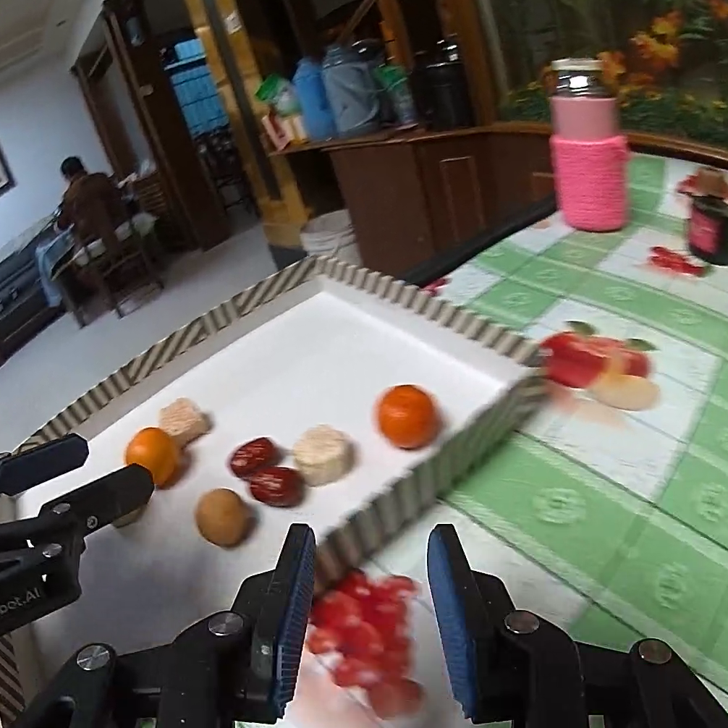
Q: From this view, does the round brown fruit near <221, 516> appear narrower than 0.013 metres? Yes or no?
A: no
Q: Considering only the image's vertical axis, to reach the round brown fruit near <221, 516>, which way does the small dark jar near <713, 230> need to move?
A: down
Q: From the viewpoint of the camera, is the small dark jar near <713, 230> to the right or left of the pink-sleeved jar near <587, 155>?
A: right
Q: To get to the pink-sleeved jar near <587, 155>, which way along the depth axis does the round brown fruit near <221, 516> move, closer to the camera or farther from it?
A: farther
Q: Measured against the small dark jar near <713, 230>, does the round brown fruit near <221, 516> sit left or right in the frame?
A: left
